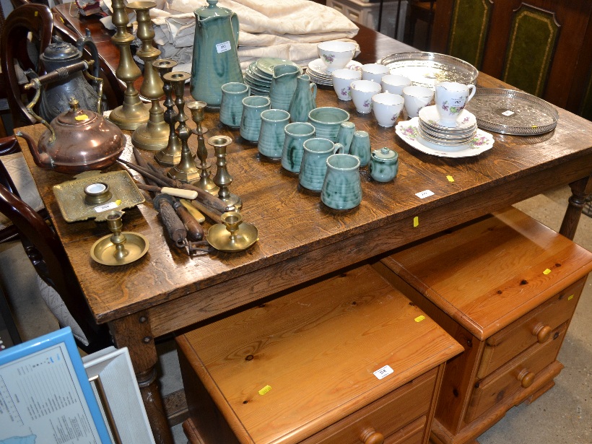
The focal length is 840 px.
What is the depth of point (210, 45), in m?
1.996
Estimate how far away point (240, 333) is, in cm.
184.8
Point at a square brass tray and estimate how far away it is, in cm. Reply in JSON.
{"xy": [96, 211], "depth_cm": 166.8}
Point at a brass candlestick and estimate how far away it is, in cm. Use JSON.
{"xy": [183, 133], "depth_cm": 175.5}
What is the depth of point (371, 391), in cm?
173.0
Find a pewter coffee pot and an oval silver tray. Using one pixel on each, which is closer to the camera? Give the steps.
Pewter coffee pot: pixel (71, 81), depth ≈ 200.8 cm
Oval silver tray: pixel (430, 68), depth ≈ 245.7 cm
Comparison: 200.8 < 245.7
Closer: pewter coffee pot
